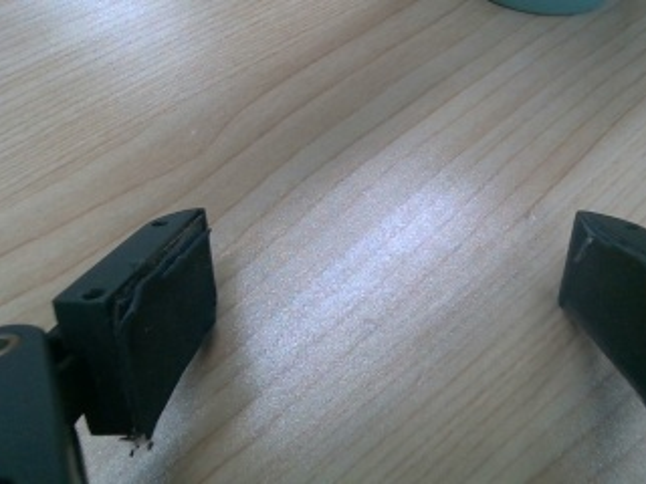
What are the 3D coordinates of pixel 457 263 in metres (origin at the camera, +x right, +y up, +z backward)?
(0.033, -0.005, -0.105)

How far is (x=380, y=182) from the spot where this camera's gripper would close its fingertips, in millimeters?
24

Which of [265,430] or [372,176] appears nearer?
[265,430]

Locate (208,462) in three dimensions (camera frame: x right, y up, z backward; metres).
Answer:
(-0.023, -0.045, -0.091)

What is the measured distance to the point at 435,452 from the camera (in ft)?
0.289

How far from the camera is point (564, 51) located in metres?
0.133

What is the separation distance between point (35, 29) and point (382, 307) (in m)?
0.141

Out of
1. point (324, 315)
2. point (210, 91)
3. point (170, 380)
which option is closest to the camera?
point (170, 380)

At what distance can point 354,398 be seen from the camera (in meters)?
0.094

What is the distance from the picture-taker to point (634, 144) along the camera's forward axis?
0.383 ft

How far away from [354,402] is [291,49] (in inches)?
4.17

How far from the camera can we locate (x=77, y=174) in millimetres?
122

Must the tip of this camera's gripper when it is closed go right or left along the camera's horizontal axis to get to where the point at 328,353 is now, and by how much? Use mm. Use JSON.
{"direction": "left", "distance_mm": 18}

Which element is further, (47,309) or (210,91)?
(210,91)

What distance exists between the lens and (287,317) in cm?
10.2

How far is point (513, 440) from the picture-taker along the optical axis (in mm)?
88

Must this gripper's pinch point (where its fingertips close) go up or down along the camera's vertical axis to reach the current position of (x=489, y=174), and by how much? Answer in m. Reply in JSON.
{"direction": "up", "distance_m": 0.026}

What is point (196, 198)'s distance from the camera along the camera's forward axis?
0.384 feet

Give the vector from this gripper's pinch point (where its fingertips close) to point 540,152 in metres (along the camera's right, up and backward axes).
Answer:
(0.041, 0.033, -0.005)

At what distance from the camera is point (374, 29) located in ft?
0.460

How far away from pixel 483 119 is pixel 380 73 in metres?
0.034

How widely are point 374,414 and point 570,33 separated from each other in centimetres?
13.4

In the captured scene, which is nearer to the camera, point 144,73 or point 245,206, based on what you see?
point 245,206

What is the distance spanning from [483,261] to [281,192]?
5.4 cm

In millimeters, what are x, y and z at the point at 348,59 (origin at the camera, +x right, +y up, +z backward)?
(8, 57, -135)

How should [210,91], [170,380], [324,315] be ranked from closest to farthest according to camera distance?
[170,380] → [324,315] → [210,91]

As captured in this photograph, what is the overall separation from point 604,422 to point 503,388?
22 millimetres
